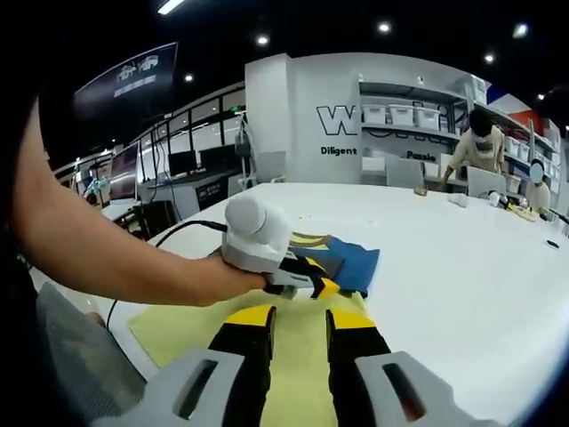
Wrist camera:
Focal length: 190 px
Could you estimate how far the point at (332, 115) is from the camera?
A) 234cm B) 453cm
A)
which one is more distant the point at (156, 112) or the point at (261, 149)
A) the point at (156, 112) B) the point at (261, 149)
A)
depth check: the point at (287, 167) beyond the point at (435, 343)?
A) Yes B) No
A)
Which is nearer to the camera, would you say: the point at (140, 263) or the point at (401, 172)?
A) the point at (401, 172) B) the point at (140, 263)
B)
